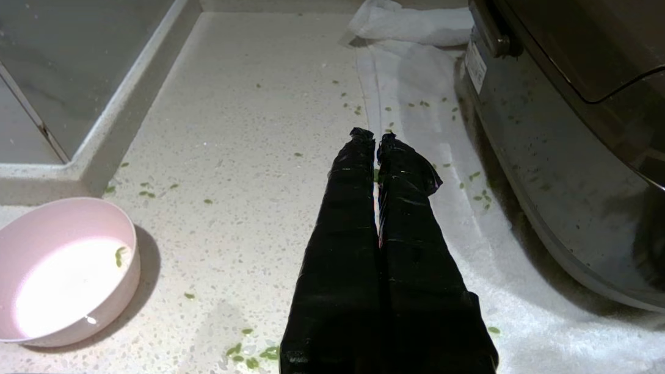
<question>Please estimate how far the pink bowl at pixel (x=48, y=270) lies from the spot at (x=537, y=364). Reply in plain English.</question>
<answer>~368 mm</answer>
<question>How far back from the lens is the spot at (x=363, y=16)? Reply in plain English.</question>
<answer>About 521 mm from the camera.</answer>
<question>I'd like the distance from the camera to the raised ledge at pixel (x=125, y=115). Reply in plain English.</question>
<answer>It's 367 mm away.</answer>
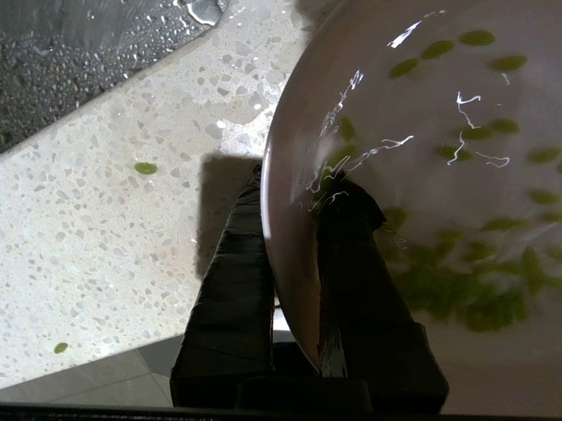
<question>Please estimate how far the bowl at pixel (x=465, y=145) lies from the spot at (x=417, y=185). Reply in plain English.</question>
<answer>~20 mm</answer>
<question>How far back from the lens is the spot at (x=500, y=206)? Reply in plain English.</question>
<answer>About 139 mm from the camera.</answer>
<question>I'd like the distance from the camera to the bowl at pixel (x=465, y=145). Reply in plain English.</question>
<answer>It's 133 mm away.</answer>
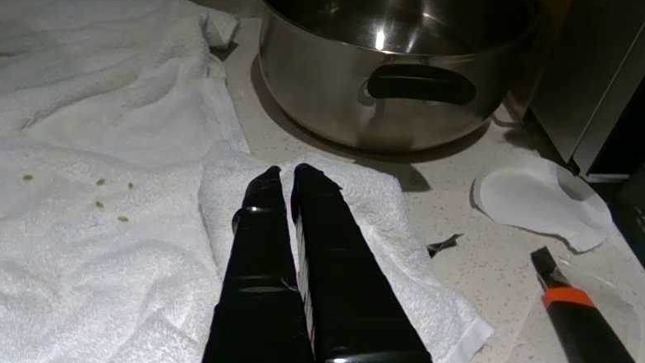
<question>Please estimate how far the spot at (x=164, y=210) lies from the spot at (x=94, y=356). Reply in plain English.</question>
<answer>~128 mm</answer>
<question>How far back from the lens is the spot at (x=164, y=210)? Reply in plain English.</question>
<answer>About 400 mm from the camera.</answer>
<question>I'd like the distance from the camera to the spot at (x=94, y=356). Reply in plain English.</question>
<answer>It's 304 mm away.</answer>
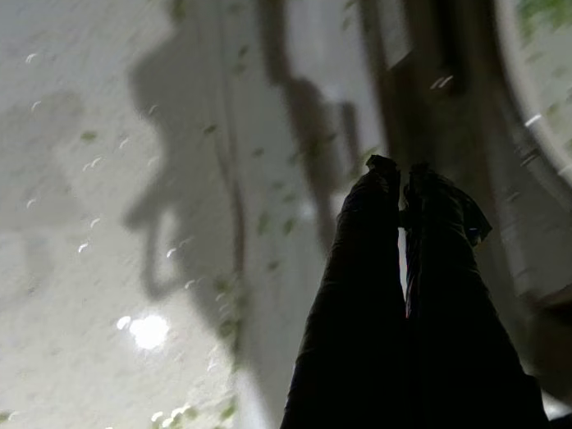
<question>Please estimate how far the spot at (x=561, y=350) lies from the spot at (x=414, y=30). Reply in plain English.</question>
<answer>~164 mm</answer>
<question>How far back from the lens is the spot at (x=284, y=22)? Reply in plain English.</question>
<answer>About 360 mm from the camera.</answer>
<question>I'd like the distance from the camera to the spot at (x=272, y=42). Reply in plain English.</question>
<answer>It's 358 mm away.</answer>
